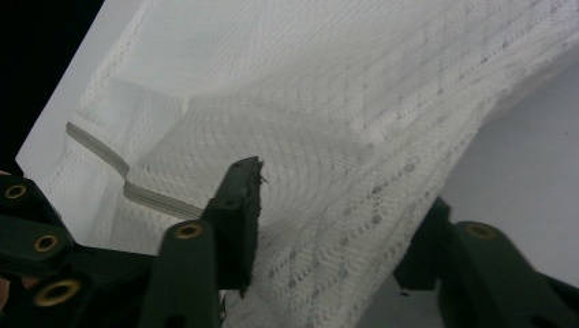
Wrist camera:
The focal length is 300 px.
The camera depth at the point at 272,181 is 5.8 inches.
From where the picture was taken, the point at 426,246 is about 2.9 inches away.
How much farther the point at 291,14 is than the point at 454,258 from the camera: 5.2 inches.
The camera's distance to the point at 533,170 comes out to 4.0 inches.
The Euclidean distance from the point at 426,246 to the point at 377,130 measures 1.9 inches.
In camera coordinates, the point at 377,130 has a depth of 4.3 inches.
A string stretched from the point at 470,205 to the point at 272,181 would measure 3.3 inches.
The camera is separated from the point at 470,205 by 4.3 inches.
